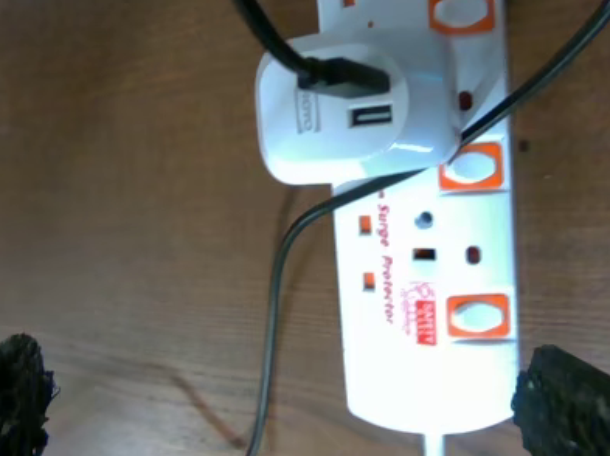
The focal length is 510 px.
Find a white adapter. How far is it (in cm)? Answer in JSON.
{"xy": [336, 138], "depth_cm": 16.2}
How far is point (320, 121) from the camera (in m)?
0.164
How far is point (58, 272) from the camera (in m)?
0.319
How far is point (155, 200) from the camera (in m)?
0.276
